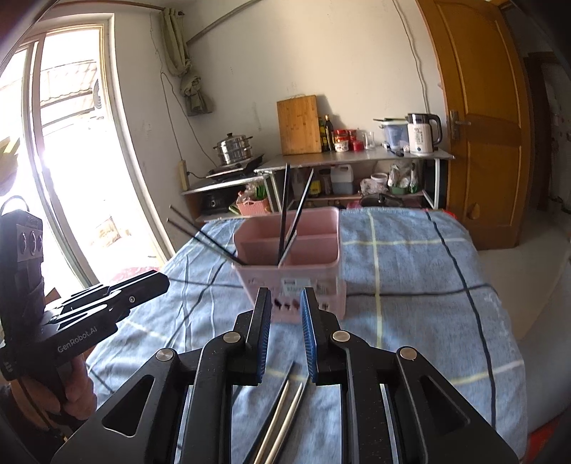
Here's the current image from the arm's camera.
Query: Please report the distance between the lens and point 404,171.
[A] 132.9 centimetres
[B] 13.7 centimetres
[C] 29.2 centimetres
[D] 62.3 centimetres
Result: A
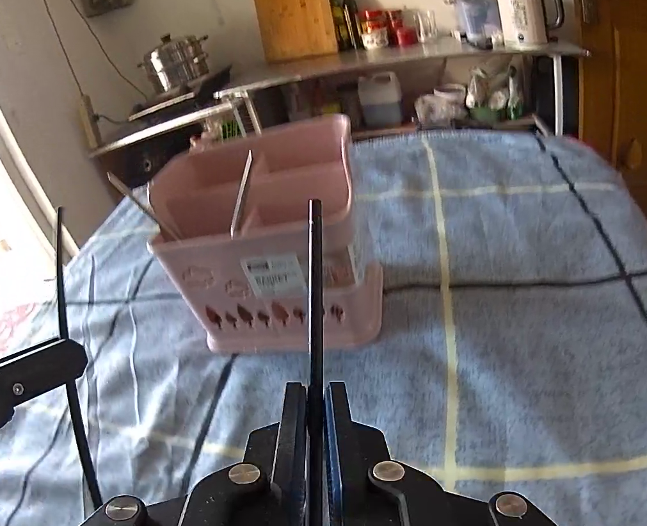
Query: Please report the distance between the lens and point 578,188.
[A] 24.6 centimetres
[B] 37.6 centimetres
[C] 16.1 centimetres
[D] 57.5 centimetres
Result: B
